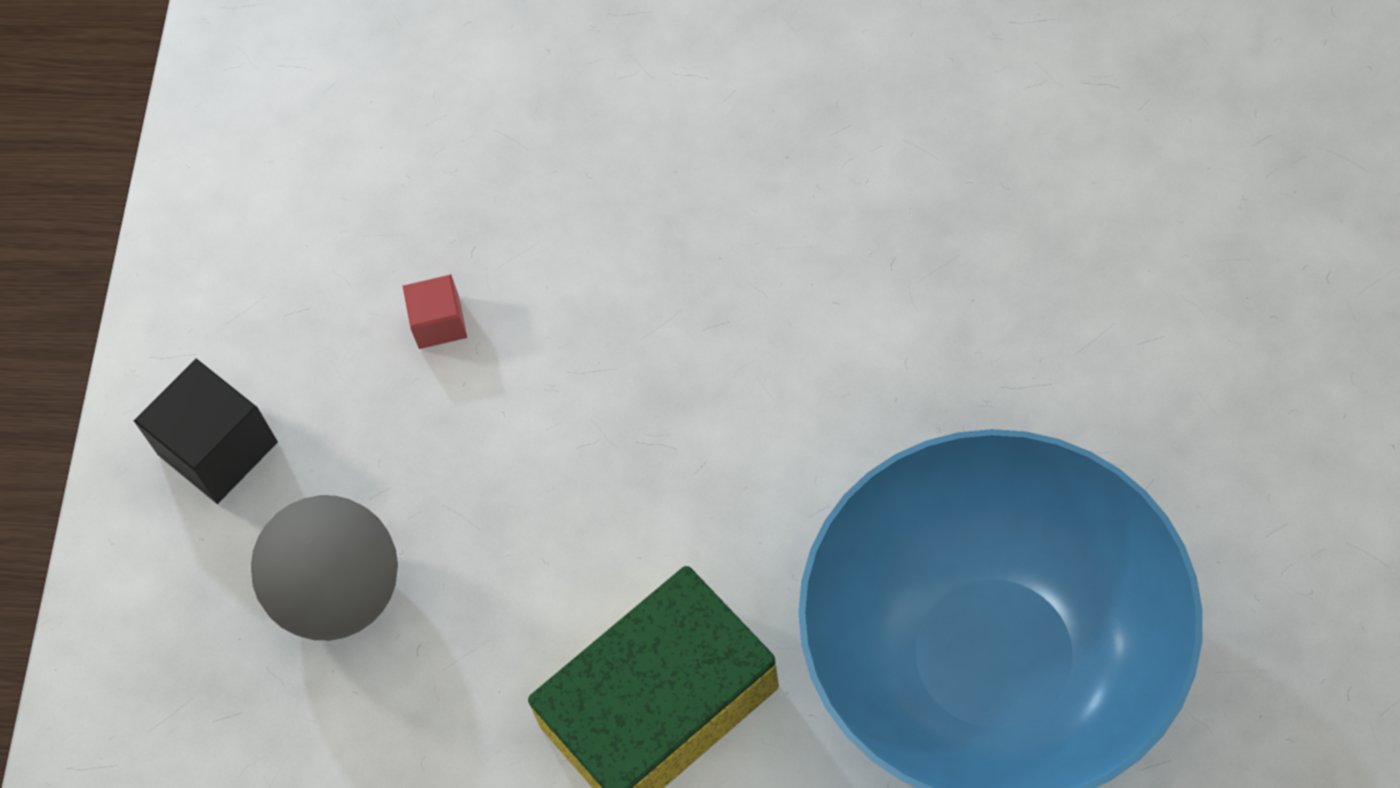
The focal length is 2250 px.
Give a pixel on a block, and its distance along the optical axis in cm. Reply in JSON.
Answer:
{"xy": [434, 311], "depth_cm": 109.9}

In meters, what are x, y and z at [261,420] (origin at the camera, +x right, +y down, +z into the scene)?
(-0.209, 0.013, 1.076)

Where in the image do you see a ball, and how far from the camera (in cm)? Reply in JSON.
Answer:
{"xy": [324, 567], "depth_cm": 100.2}

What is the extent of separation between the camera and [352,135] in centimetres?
117.7

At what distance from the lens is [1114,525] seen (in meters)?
1.015

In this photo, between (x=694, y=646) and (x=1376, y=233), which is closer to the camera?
(x=694, y=646)

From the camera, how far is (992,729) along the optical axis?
100.9 cm

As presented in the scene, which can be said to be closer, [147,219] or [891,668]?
[891,668]

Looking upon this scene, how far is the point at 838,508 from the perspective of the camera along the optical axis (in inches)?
39.46

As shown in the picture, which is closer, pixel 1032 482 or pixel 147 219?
pixel 1032 482

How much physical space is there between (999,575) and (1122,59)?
29.4cm

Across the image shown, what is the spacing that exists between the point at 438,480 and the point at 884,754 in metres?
0.262

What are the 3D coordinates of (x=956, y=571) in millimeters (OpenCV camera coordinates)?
(118, 82, 1041)

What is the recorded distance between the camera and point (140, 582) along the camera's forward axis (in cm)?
107.6

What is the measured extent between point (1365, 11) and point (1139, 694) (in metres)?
0.401

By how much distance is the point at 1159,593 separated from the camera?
99.9cm

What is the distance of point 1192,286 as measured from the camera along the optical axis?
1.102m

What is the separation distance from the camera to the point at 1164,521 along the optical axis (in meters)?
0.988

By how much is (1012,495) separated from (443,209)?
331mm
